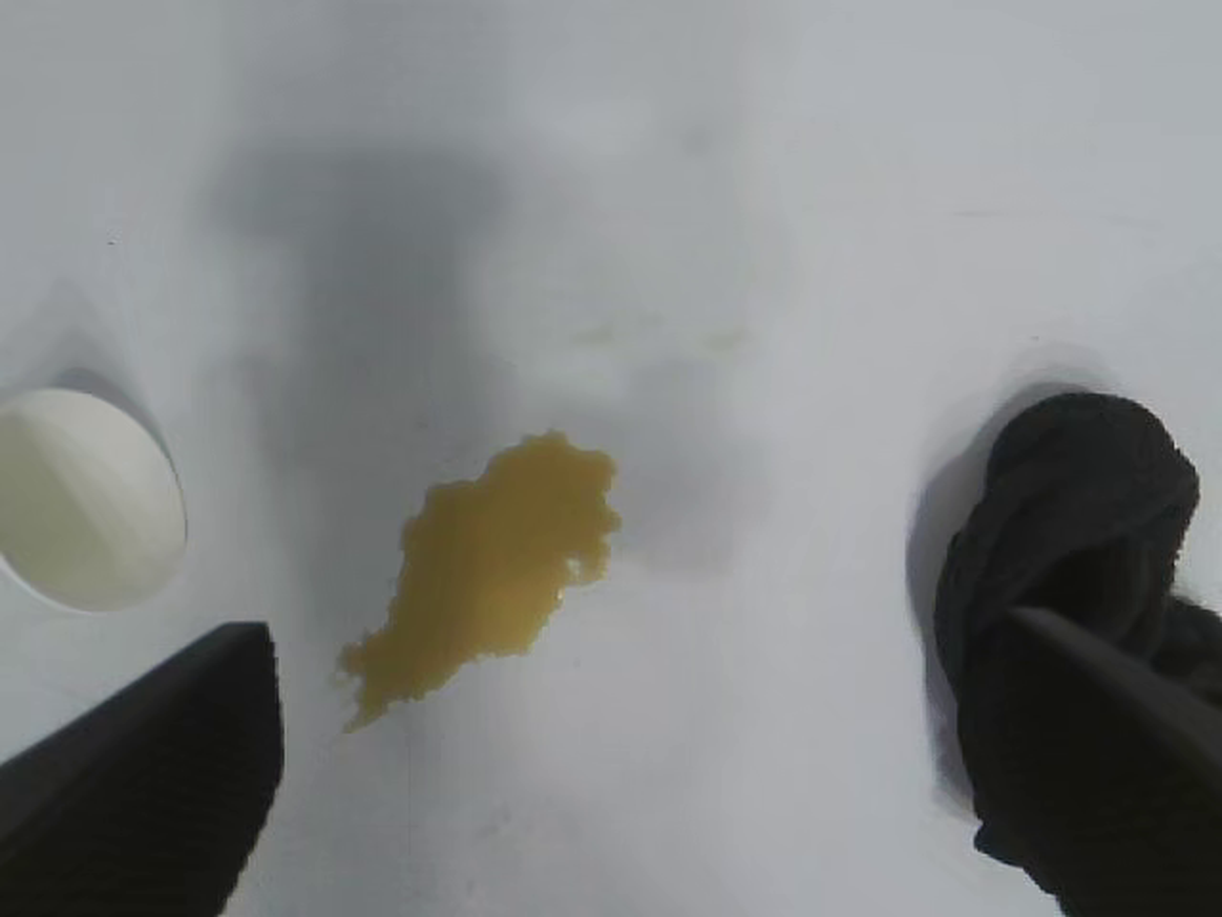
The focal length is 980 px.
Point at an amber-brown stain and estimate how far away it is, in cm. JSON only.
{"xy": [487, 568], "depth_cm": 30.9}
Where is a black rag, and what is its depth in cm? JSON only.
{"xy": [1068, 528], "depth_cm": 23.2}
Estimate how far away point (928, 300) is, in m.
0.272
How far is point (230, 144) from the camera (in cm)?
34.2
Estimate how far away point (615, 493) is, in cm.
30.0
